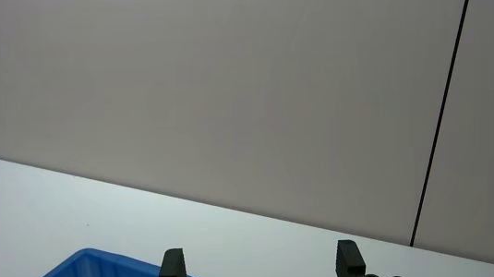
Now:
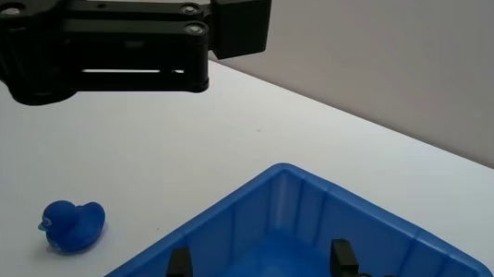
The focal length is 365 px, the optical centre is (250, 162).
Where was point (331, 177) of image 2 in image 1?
[145, 251]
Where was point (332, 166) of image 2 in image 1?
[147, 242]
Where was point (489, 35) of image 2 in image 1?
[235, 129]
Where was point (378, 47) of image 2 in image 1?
[172, 144]
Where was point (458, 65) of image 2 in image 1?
[224, 150]
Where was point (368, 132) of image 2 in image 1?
[179, 209]
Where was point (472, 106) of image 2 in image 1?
[241, 176]
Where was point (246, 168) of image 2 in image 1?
hidden
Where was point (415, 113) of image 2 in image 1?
[210, 187]
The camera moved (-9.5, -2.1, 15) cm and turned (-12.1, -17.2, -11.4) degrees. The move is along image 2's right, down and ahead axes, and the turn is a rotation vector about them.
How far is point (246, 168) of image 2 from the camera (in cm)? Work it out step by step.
In image 1: hidden, so can't triangulate
Depth ≈ 43.6 cm
